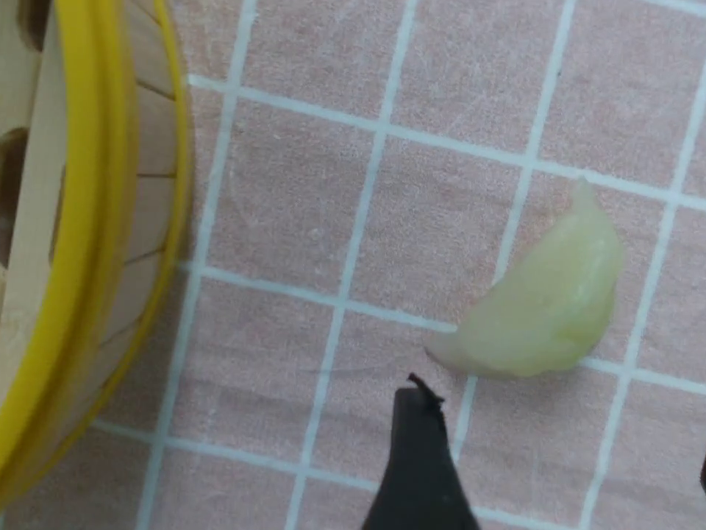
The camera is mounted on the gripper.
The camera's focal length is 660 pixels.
Prompt: Compute the depth of pixel 233,352 in camera coordinates. Tell me briefly.
Response: Around 190 mm.

Prompt: What's the depth to pixel 487,309? Tell me briefly.
Response: It's 189 mm away.

Prompt: Work out how far pixel 169,363 is from the camera's viewpoint. Tell me briefly.
Response: Close to 190 mm.

Prompt: Checking: how far is pixel 233,352 from pixel 443,249? Tell me briefly.
Response: My estimate is 68 mm.

Prompt: How far back from the lens is pixel 603,369? Tell me briefly.
Response: Roughly 198 mm from the viewpoint.

Prompt: Any idea how far pixel 487,309 is from pixel 169,363? Tell me briefly.
Response: They're about 92 mm apart.

Prompt: I want to know how far pixel 443,249 is from the camera. Tell me briefly.
Response: It's roughly 193 mm from the lens.

